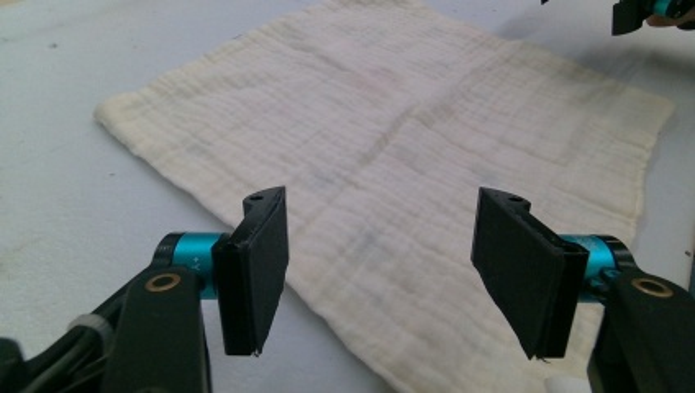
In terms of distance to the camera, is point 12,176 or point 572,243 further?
point 12,176

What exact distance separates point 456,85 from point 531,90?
0.193 ft

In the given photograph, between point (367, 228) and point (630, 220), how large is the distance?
0.480 feet

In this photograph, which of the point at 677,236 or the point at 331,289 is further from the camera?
the point at 677,236

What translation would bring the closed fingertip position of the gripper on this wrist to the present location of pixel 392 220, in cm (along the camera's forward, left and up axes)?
(7.0, -1.3, -0.5)

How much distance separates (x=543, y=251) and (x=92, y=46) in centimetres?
33.1

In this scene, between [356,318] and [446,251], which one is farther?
[446,251]

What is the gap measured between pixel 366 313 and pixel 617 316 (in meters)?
0.10

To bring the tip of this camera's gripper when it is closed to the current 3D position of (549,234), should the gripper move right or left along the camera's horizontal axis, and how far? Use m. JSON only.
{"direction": "right", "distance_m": 0.034}

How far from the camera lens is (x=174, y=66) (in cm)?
26.0

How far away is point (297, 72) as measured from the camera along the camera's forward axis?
26.4 cm

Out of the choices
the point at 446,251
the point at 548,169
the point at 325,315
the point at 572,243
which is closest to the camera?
the point at 572,243

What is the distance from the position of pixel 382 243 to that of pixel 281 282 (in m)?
0.09

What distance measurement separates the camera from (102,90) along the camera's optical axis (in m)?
0.23

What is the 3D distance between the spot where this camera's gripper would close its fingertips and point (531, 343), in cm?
5.4

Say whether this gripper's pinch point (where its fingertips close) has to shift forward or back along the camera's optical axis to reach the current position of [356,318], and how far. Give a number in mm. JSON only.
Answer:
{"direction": "forward", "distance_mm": 36}

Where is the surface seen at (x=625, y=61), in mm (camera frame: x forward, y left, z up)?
(311, -244, 119)

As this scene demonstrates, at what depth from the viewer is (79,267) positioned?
0.508 ft

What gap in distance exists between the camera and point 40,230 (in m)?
0.17

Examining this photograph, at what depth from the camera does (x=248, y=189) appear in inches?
7.45

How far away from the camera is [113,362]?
49 mm

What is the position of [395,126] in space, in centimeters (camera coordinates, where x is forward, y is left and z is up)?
(23.1, -3.1, 4.5)

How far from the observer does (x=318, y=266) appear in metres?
0.16

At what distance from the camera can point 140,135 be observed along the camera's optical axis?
0.21 meters

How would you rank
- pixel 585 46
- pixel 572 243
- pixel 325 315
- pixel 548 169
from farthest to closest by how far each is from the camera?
1. pixel 585 46
2. pixel 548 169
3. pixel 325 315
4. pixel 572 243

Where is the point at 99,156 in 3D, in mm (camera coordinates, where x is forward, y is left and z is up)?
(198, 139, 23)

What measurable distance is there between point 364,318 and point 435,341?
3.0cm
